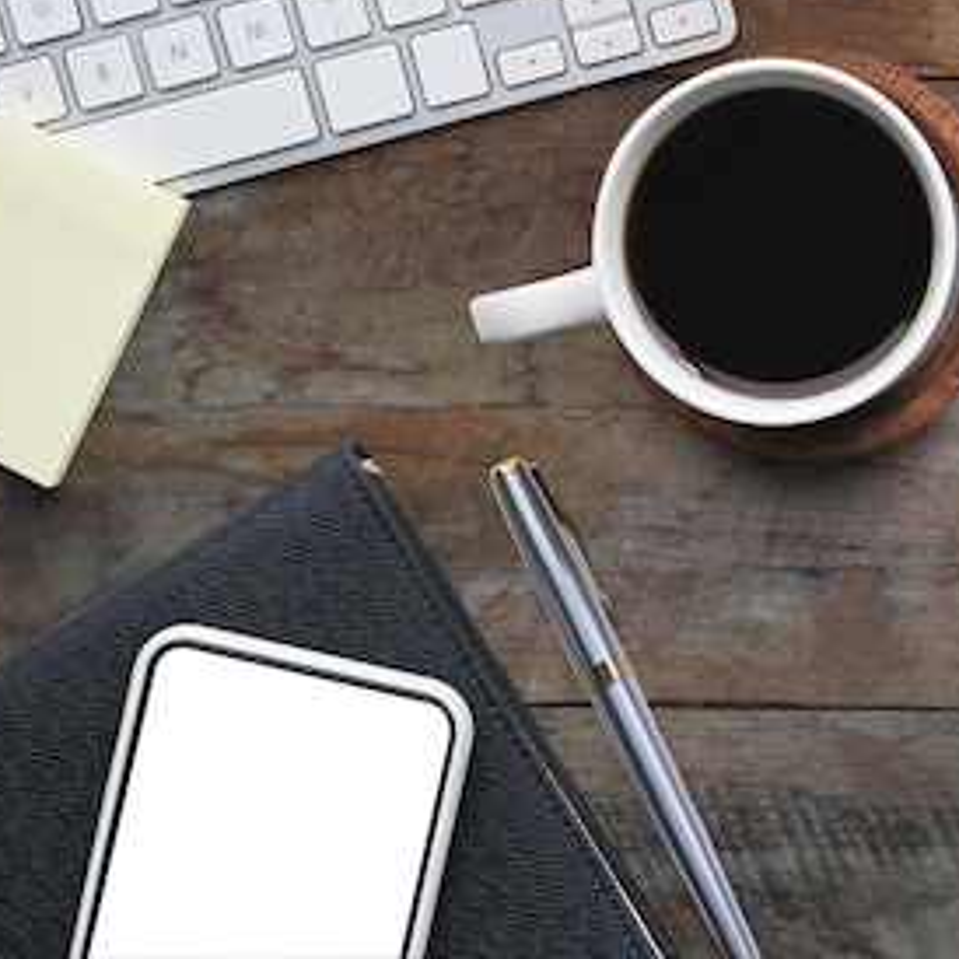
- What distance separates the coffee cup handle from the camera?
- 861mm.
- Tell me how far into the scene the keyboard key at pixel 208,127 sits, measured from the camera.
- 943mm.
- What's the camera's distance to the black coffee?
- 900mm.
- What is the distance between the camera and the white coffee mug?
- 881mm.
